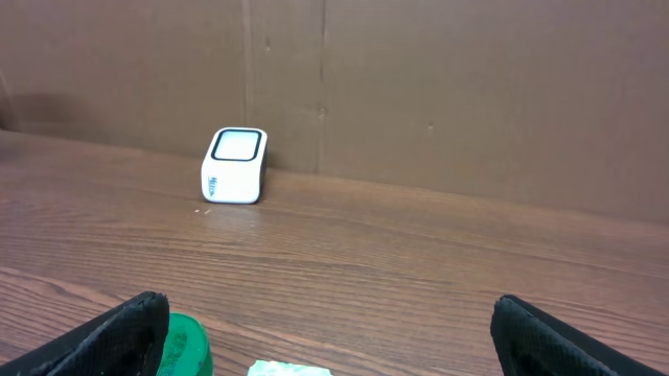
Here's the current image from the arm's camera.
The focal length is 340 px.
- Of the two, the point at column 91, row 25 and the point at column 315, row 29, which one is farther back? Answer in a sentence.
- In this photo, of the point at column 91, row 25 and the point at column 315, row 29, the more distant one is the point at column 91, row 25.
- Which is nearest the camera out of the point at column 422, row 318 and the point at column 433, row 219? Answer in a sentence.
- Out of the point at column 422, row 318 and the point at column 433, row 219, closest to the camera is the point at column 422, row 318.
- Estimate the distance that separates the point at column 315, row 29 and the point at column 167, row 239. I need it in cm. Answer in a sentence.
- The point at column 167, row 239 lies at a distance from the point at column 315, row 29 of about 39.4 centimetres.
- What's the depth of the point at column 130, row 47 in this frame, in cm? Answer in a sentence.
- The point at column 130, row 47 sits 65.2 centimetres from the camera.
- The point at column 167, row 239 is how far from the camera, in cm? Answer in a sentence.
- The distance from the camera to the point at column 167, row 239 comes out to 43.7 centimetres.
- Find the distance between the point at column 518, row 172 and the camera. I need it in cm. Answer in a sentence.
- From the look of it, the point at column 518, row 172 is 57.1 centimetres from the camera.
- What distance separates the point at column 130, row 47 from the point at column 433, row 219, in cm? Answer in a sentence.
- The point at column 130, row 47 and the point at column 433, row 219 are 64.8 centimetres apart.
